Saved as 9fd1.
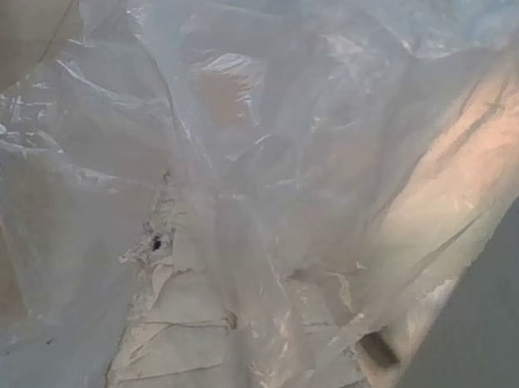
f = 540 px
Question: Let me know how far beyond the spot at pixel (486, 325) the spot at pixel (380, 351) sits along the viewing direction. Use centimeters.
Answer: around 52 centimeters

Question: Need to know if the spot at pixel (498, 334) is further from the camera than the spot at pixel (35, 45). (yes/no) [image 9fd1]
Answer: no

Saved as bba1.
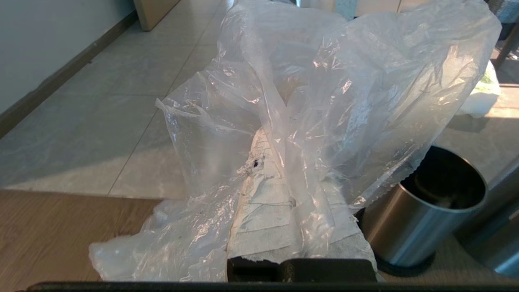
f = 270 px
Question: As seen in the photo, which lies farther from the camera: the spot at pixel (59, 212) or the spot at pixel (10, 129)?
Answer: the spot at pixel (10, 129)

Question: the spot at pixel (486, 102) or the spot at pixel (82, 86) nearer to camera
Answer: the spot at pixel (486, 102)

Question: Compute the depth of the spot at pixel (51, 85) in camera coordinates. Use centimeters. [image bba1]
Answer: around 136 centimeters

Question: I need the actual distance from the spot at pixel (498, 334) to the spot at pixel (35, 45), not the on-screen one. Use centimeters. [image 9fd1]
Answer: around 149 centimeters

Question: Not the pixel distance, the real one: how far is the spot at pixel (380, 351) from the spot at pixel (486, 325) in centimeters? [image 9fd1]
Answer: around 55 centimeters

